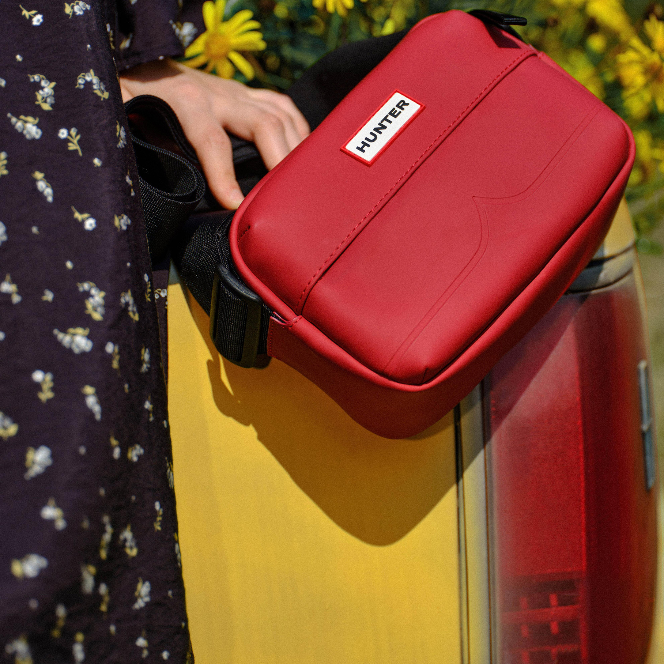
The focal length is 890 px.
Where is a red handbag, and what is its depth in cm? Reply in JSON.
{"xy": [424, 222], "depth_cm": 41.4}
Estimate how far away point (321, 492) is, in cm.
44.8
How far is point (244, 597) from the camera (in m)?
0.44
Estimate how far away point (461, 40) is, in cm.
44.7
